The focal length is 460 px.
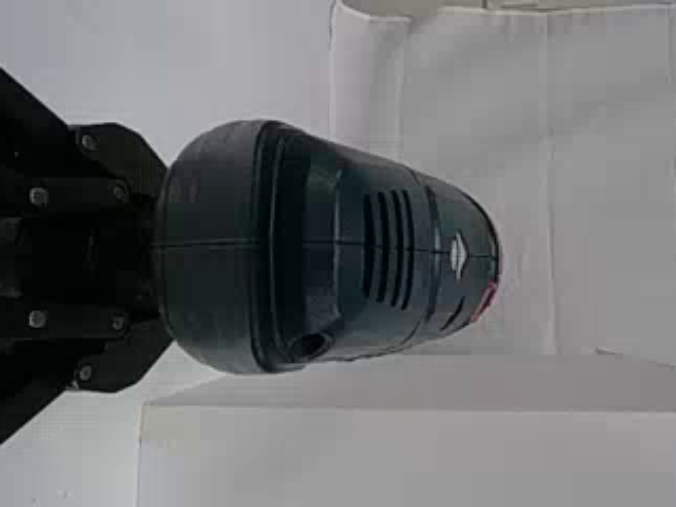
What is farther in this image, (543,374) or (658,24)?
(658,24)

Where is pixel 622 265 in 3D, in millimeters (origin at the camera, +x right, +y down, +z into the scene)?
(511, 21, 774)

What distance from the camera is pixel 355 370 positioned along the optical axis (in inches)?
15.39

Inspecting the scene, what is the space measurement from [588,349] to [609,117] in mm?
436

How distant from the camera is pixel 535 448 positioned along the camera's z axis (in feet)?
0.76

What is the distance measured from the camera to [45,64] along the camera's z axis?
8.38 inches

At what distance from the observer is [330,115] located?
0.86 meters

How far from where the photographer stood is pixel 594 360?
42.8cm

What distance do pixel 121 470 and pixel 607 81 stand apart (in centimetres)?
96.1

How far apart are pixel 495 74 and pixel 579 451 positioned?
80.3 centimetres

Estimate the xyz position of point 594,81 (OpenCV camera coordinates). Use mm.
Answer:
(491, -330, 830)

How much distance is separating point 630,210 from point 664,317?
200 mm

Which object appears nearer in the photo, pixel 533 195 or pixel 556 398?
pixel 556 398

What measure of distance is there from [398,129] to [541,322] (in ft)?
1.47

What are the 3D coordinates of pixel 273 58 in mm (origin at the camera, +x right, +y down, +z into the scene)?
(-73, -226, 535)

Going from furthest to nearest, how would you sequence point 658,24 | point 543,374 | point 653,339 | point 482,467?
point 658,24 → point 653,339 → point 543,374 → point 482,467

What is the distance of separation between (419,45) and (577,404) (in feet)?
2.70

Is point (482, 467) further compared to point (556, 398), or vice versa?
point (556, 398)

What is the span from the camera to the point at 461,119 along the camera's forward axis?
86.3 cm

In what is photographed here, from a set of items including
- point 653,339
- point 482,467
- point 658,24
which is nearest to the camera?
point 482,467

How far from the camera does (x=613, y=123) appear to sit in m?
0.81

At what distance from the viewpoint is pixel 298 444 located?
254mm

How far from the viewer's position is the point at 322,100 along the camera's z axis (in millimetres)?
795
